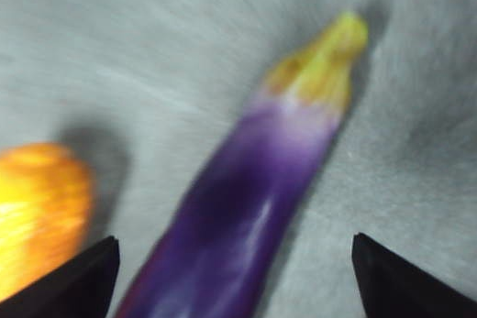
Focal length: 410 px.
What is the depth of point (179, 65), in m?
0.182
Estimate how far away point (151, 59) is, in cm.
18.5
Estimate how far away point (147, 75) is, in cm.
18.6
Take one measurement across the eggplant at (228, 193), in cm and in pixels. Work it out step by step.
Real size ≈ 3.7 cm
Endpoints: (195, 177), (288, 224)
Size in the image = √((288 − 195)² + (224 − 177)²) = 104 px
